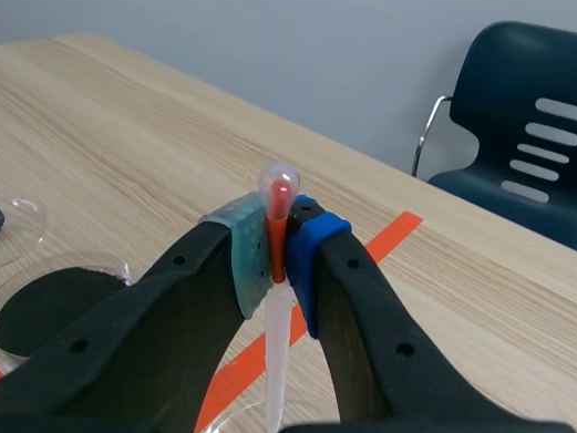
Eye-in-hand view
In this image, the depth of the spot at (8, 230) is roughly 35.4 cm.
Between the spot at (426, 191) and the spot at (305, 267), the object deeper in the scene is the spot at (426, 191).
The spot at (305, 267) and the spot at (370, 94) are 100.3 cm apart.
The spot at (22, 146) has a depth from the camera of 45.4 cm.
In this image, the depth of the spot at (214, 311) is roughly 9.2 cm.
